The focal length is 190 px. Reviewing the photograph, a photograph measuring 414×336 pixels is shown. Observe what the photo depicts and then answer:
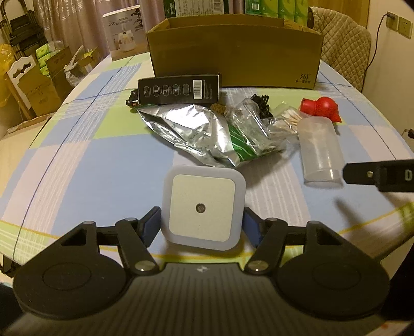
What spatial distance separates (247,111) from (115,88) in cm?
35.5

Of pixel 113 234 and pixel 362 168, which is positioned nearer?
pixel 113 234

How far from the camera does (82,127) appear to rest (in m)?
0.309

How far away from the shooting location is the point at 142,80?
0.271 m

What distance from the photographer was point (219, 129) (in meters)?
0.207

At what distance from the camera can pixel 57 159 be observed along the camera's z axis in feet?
0.833

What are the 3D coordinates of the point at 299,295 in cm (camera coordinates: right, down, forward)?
(2.9, 3.9, 4.2)

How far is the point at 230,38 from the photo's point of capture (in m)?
0.277

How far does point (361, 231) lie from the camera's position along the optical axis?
5.76 inches

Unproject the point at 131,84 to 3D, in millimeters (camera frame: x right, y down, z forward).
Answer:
(-167, -190, 410)

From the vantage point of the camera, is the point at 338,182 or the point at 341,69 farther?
the point at 341,69

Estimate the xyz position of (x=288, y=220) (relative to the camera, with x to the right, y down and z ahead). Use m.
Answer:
(0.085, 0.055, 0.170)

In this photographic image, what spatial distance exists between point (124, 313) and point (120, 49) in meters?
0.717

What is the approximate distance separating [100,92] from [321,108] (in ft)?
1.529

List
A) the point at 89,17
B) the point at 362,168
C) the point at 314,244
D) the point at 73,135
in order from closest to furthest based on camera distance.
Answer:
the point at 314,244
the point at 362,168
the point at 73,135
the point at 89,17

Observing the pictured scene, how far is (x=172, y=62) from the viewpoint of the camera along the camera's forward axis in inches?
12.34

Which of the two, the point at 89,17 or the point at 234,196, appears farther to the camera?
the point at 89,17

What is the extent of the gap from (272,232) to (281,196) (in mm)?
116

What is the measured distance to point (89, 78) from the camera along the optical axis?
19.09 inches

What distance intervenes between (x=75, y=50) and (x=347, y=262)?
2012 millimetres

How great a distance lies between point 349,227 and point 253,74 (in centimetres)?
30.2

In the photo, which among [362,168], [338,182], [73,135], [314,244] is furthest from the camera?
[73,135]

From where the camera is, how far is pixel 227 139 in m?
0.199
